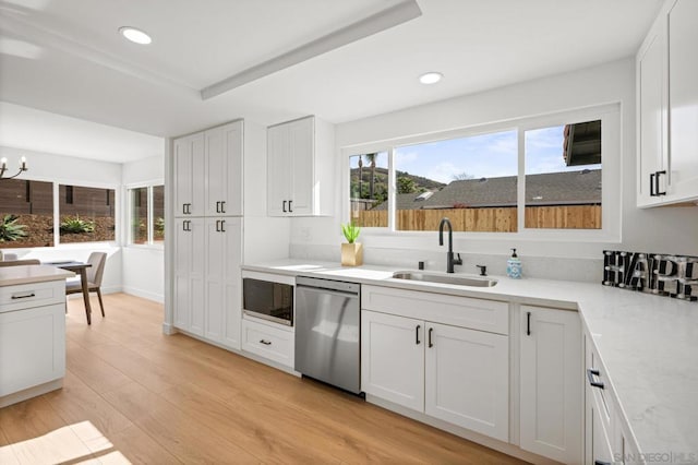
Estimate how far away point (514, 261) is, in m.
2.312
